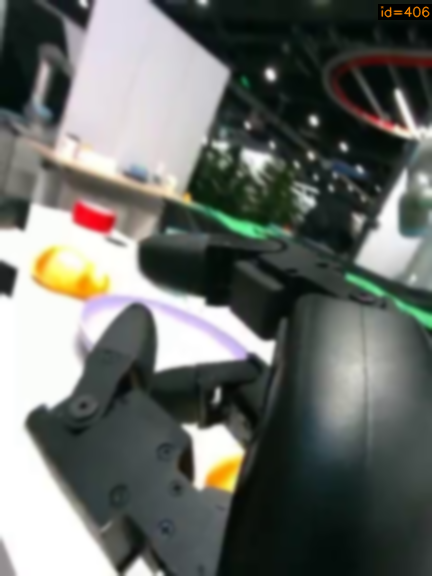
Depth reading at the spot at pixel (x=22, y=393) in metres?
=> 0.24 m
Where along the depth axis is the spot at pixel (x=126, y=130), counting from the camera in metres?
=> 2.20 m
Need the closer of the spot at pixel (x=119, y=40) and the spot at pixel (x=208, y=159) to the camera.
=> the spot at pixel (x=119, y=40)
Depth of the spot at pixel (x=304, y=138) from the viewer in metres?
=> 4.76 m
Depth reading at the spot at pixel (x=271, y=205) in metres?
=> 4.43 m
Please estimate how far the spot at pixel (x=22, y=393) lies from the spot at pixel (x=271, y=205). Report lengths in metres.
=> 4.40 m
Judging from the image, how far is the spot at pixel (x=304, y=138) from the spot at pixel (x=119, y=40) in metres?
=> 3.36 m
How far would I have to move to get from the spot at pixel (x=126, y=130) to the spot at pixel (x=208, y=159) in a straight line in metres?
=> 1.93 m
